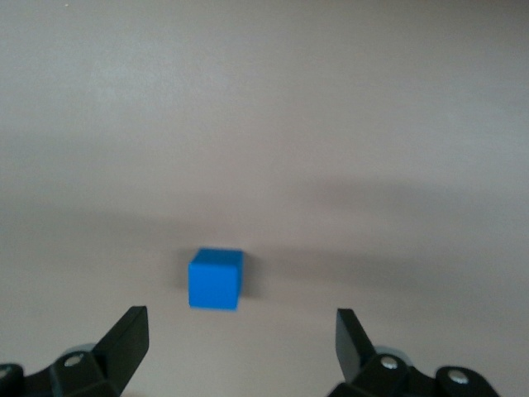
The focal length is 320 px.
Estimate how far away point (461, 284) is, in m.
0.365
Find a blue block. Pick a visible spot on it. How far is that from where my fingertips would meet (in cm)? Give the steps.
Where the fingertips would meet: pixel (245, 316), depth ≈ 16.4 cm
Blue block: pixel (216, 269), depth ≈ 31.6 cm
Ahead = object depth − fingertip depth = 31.6 − 16.4 = 15.2 cm
Right of the fingertips ≈ -3.9 cm
Down from the fingertips ≈ 0.9 cm
Distance = √(ahead² + right² + down²) = √(15.2² + (-3.9)² + 0.9²) = 15.7 cm
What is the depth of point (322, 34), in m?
0.318
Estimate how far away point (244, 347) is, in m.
0.394
